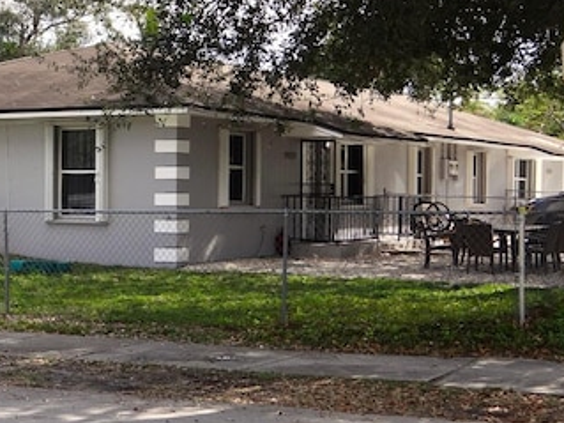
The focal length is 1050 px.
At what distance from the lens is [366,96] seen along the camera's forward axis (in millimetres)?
28740

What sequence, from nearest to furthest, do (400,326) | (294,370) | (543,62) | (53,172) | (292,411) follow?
(292,411), (294,370), (400,326), (543,62), (53,172)

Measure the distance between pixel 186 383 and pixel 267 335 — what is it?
8.25 feet

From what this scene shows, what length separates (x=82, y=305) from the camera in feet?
44.9

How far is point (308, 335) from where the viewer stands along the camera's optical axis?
37.9 feet

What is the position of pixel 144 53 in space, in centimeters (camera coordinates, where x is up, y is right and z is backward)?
(189, -166, -1258)

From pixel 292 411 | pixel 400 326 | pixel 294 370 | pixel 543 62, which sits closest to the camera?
pixel 292 411

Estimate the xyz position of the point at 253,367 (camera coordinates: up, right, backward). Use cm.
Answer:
(-147, -27, -997)

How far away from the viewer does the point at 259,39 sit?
12680 millimetres

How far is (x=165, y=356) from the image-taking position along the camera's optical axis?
1050 centimetres

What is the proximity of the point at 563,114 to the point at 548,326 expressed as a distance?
41169 millimetres

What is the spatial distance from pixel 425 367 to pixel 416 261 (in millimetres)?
11582

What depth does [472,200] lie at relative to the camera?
31.8m

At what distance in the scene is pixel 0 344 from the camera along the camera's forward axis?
11178mm

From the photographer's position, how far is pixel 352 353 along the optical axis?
35.3 feet

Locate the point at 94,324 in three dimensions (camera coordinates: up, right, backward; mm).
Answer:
(-1346, -2229, -12413)

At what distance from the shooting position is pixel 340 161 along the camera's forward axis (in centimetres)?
2465

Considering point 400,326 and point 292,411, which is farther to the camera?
point 400,326

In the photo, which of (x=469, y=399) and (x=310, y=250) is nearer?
(x=469, y=399)

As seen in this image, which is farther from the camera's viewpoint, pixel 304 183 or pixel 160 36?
pixel 304 183

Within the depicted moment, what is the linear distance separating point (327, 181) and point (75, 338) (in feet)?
42.6

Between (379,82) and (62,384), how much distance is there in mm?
8050

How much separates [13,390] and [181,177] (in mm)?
10083
